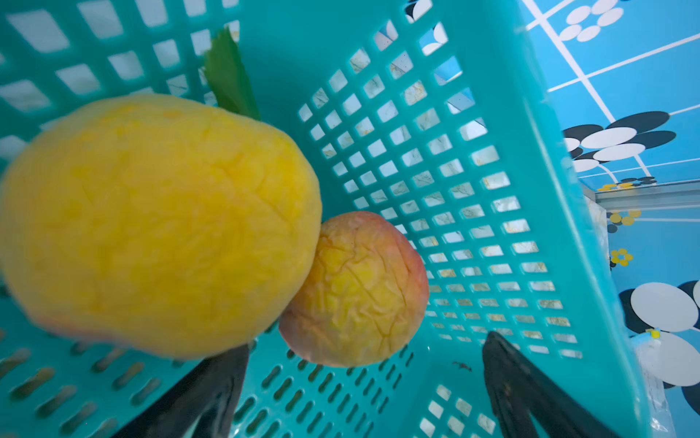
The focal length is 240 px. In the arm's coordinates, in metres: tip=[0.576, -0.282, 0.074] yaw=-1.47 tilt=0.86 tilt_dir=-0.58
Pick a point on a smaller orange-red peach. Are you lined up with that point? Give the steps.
Smaller orange-red peach: at (356, 292)
Where the gripper would land, going straight down: (361, 344)
Offset right in the picture ≈ -0.007 m
Offset up in the picture ≈ 0.020 m
Picture right, in the arm's axes = (cos(yaw), sin(yaw)) = (cos(-1.47), sin(-1.47)) = (0.101, -0.995)
Picture up, in the arm's axes = (-sin(yaw), cos(yaw)) = (0.995, 0.101)
Move = offset right × picture right + offset up × picture up = -0.007 × (0.101, -0.995) + 0.020 × (0.995, 0.101) = (0.019, 0.009) m
New position = tip + move = (0.576, -0.282) + (0.019, 0.009) = (0.595, -0.273) m
Length of the move = √(0.019² + 0.009²) = 0.021 m
Lined up (within 0.02 m)? 0.021 ≥ 0.02, so no
